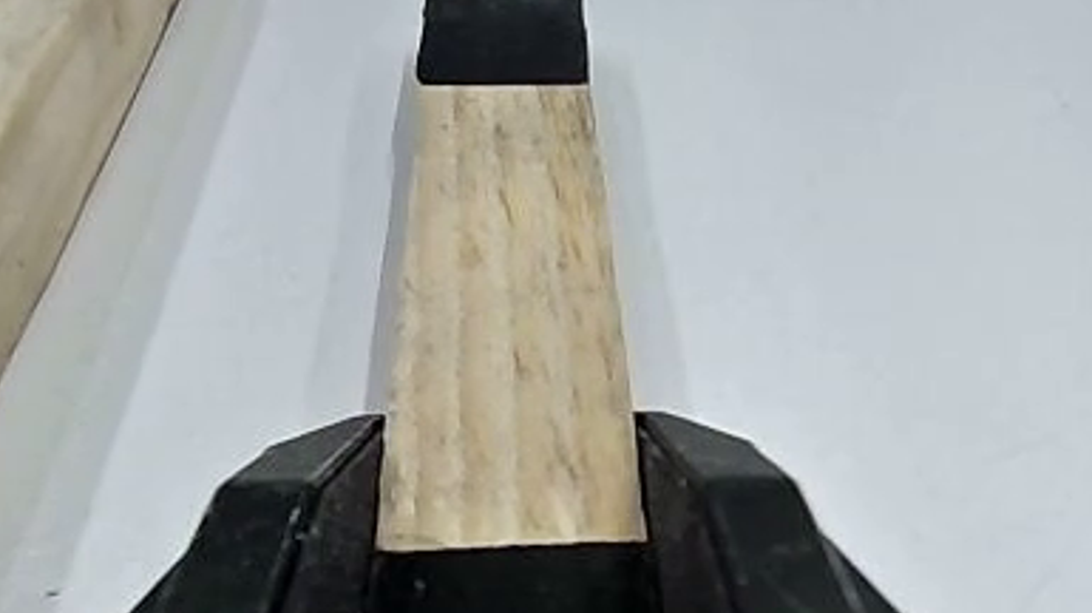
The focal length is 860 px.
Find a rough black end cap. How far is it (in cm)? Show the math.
Location: (503, 32)
Endpoints: (421, 34), (585, 34)
Size in the image = 585 - 421 = 164 px
True size ~ 2.7 cm
Distance from the camera = focal length * true size / size in the image = 860 * 2.7 / 164 = 14.2 cm
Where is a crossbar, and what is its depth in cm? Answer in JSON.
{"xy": [506, 307], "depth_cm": 10.7}
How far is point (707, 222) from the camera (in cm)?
12.6
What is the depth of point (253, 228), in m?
0.123
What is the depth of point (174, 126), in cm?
13.6
